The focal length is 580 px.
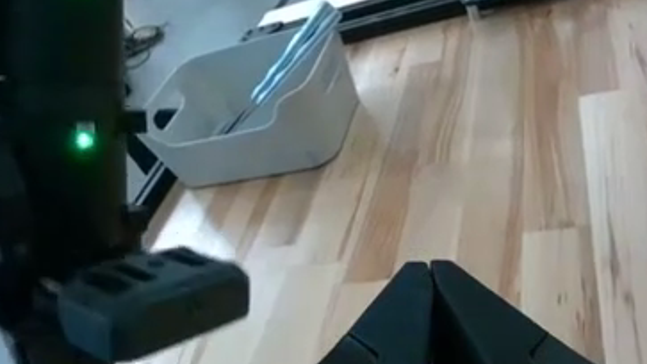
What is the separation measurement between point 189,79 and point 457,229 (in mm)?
384

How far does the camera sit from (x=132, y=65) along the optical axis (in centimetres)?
387.4

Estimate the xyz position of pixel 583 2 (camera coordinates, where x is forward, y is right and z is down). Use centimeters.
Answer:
(55.9, 26.3, -18.1)

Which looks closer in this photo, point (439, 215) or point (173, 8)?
point (439, 215)

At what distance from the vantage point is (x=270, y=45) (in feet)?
2.007

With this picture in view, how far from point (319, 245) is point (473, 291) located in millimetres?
365

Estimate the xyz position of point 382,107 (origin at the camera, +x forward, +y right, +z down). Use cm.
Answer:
(56.6, 5.9, -7.2)

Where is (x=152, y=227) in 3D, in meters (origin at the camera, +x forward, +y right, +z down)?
(0.579, -0.164, 0.044)

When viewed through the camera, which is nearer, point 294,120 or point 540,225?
point 540,225

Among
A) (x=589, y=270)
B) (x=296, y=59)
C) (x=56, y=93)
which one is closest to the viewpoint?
(x=56, y=93)

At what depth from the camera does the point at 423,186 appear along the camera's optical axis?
452mm

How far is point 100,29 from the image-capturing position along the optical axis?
22.4 cm

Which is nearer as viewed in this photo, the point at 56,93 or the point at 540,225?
the point at 56,93

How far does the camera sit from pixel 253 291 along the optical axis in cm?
44.3

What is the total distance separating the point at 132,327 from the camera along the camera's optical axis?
0.586 ft

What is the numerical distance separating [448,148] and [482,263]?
0.440 feet

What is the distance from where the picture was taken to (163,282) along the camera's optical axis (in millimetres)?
192

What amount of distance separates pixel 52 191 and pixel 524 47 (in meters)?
0.454

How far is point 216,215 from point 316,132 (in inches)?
4.78

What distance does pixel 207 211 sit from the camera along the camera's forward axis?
558 millimetres

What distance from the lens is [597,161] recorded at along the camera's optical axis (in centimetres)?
39.0

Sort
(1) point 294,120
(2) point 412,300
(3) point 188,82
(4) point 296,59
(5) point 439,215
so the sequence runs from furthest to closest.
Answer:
(3) point 188,82 → (4) point 296,59 → (1) point 294,120 → (5) point 439,215 → (2) point 412,300

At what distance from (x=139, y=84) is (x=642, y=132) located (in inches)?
137.08
